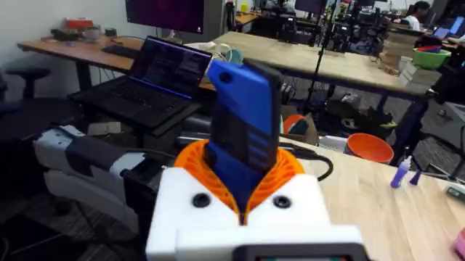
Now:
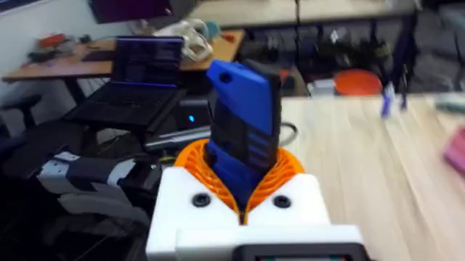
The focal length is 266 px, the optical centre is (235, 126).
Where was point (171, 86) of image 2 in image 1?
[187, 97]
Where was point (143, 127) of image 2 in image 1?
[148, 129]
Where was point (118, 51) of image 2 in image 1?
[142, 51]
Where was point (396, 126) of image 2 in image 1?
[406, 201]
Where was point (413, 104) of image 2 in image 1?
[424, 183]
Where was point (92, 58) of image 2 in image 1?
[113, 51]
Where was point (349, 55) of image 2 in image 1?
[355, 121]
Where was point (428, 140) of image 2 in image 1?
[437, 225]
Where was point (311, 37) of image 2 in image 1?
[323, 93]
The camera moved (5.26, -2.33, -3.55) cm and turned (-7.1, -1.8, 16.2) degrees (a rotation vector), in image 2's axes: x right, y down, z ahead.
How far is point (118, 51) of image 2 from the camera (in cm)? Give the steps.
In image 1: (142, 51)
Lens distortion: small
With the camera's turn undone = (142, 51) rotated by (7.1, 1.8, -16.2) degrees = (126, 45)
Parallax in x = 126 - 118 = 8 px, too small to triangulate
Depth ≈ 105.2 cm
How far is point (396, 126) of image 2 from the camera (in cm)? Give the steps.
In image 1: (406, 201)
Lens distortion: small
With the camera's turn undone = (406, 201) rotated by (7.1, 1.8, -16.2) degrees = (425, 117)
Parallax in x = 425 - 396 = 29 px
Pixels from centre = 425 - 235 = 190 px
Depth = (focal length × move right - pixels from centre × move ahead) / parallax = (266 × 5.26 - 190 × (-3.55)) / 29 = (1399.16 - (-674.5)) / 29 = 2073.66 / 29 = 71.5 cm
